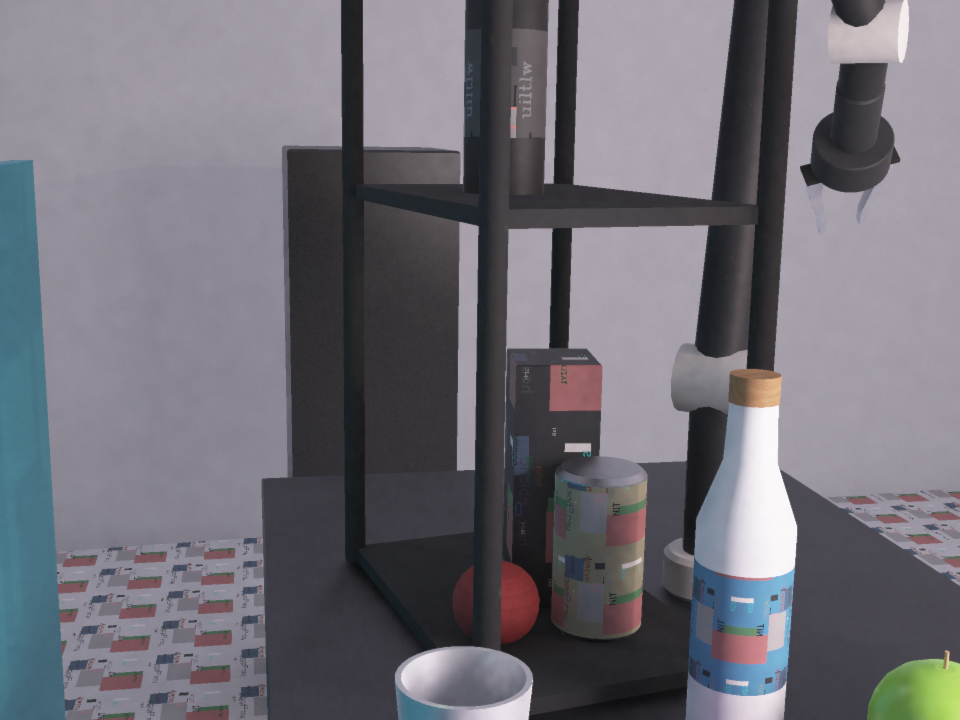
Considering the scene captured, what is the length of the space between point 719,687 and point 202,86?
2547 mm

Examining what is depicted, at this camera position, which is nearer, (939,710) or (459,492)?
(939,710)

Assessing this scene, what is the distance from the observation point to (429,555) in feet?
3.275

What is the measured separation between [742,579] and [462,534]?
40.6 centimetres

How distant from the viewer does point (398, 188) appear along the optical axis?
2.948 feet

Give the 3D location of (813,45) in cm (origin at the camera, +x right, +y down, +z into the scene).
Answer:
(95.3, -89.9, 332.4)

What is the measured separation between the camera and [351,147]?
0.943m

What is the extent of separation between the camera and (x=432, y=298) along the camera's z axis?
2047 millimetres

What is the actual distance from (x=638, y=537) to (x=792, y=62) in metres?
0.338

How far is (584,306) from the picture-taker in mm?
3303

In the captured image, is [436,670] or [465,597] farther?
[465,597]

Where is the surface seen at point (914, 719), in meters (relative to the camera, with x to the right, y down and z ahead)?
(0.239, 0.197, 0.638)

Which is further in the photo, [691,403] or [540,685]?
[691,403]

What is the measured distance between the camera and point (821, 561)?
3.380 ft

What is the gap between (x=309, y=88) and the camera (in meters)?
3.000

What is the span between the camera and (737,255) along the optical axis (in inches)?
35.68

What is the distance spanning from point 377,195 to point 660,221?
262mm

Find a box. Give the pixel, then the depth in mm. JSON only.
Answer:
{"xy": [542, 444], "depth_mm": 867}

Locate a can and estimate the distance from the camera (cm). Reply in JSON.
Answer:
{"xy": [598, 548], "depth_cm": 81.5}
